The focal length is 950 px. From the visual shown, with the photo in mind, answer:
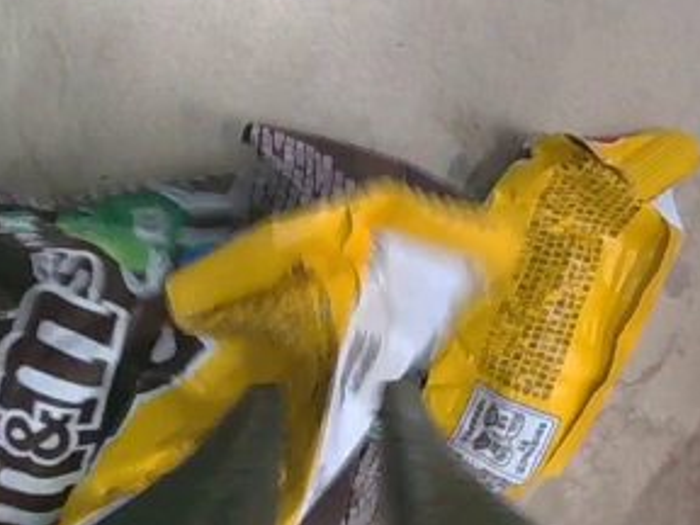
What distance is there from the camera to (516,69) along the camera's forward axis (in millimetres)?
224

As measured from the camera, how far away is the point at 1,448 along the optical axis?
0.612 feet

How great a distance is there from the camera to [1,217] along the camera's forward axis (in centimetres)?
16.3

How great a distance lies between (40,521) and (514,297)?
0.112 m

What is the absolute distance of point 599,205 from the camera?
0.691ft

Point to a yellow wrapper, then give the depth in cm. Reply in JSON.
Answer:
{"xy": [324, 288], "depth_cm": 15.4}

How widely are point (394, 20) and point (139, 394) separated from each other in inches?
3.84

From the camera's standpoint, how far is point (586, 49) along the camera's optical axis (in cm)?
22.9

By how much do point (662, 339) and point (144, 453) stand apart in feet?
0.528

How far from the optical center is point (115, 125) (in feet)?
0.644

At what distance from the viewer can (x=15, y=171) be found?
0.632ft

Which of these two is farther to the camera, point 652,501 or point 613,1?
point 652,501

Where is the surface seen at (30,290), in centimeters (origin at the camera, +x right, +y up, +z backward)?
(-5.7, -0.5, -17.2)

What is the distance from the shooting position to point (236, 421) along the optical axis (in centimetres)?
12.4

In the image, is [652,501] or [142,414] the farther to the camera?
[652,501]

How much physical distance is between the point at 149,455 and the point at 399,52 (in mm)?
102

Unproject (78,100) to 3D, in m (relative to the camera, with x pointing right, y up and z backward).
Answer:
(-0.055, 0.033, -0.192)

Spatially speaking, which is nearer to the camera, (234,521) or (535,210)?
(234,521)
